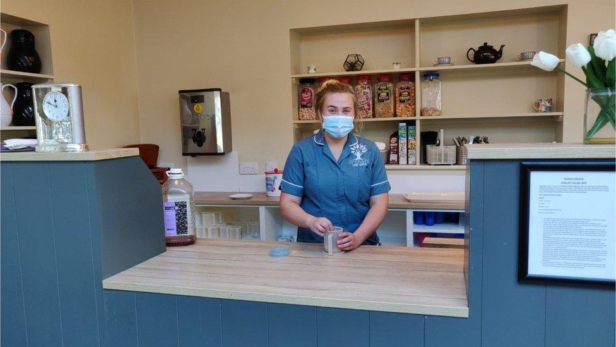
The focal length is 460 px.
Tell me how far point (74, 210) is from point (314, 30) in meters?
2.72

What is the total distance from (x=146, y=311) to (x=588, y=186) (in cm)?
125

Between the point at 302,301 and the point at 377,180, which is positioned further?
the point at 377,180

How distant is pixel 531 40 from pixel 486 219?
2.79 metres

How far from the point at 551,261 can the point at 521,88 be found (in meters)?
2.71

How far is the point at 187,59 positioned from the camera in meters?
3.90

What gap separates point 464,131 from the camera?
3.60m

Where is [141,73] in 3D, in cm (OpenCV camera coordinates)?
(-147, -88, 405)

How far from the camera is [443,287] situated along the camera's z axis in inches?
50.0

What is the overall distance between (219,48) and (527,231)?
127 inches

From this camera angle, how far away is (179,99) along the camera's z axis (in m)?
3.75

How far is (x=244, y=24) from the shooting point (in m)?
3.73

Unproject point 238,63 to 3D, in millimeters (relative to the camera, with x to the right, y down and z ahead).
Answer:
(-569, -903, 3777)

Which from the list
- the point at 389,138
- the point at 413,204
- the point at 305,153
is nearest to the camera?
the point at 305,153

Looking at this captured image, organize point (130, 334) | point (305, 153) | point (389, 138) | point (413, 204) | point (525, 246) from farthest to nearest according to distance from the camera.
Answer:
point (389, 138) > point (413, 204) > point (305, 153) > point (130, 334) > point (525, 246)

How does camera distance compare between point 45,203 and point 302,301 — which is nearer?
point 302,301

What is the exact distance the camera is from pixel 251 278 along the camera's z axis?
55.3 inches

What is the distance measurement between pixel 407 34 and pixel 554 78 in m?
1.13

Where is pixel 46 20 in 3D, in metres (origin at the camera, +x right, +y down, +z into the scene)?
(-1.76, -1.03, 3.10)

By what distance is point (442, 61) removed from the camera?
336cm

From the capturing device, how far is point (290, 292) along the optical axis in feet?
4.15

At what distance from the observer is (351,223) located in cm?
199

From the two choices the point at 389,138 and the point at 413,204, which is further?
the point at 389,138
